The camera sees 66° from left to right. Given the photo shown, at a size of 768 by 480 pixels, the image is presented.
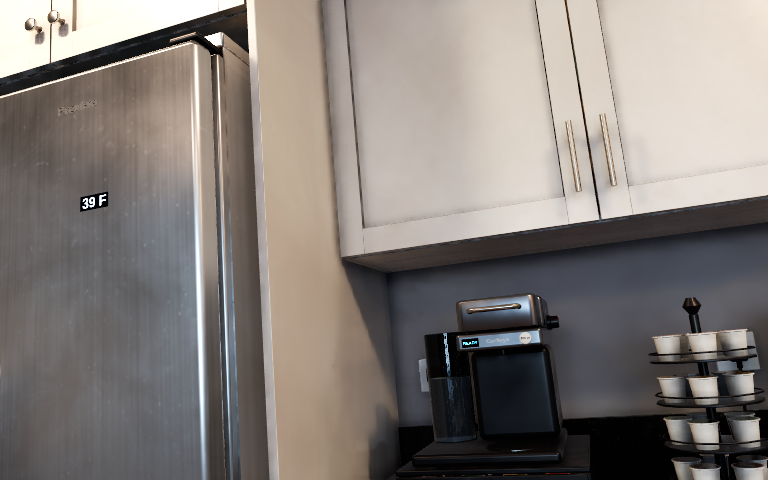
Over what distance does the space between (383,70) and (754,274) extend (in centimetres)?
96.0

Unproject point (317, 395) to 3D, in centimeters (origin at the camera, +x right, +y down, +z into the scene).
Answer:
(-12.6, 29.5, 111.9)

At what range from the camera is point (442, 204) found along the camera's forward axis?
126.8 cm

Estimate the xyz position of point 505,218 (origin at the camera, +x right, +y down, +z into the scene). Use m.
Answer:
(0.249, -0.044, 1.209)

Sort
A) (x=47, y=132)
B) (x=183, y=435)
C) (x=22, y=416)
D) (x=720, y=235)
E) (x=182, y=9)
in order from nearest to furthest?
1. (x=183, y=435)
2. (x=22, y=416)
3. (x=47, y=132)
4. (x=182, y=9)
5. (x=720, y=235)

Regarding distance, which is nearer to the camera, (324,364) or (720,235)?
(324,364)

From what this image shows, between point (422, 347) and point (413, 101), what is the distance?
2.092 feet

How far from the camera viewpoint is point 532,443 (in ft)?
3.61

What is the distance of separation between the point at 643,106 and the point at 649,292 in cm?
46.7

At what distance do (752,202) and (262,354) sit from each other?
0.94m

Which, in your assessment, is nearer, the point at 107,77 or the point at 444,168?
the point at 107,77

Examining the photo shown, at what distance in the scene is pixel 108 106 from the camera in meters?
1.03

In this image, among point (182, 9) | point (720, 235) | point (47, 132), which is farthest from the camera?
point (720, 235)

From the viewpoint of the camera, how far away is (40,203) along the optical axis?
3.424 ft

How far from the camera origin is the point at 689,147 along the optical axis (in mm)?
1124

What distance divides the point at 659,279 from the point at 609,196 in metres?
0.37

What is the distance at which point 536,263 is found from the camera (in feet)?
4.89

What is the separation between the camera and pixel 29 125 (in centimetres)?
108.2

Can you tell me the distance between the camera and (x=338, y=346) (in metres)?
1.24

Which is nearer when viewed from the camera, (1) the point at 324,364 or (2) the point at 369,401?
(1) the point at 324,364

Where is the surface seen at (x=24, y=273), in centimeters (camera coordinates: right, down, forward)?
(-62.8, 5.9, 103.1)

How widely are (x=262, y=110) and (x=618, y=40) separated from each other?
2.388 feet

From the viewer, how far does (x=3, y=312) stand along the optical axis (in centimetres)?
103.3
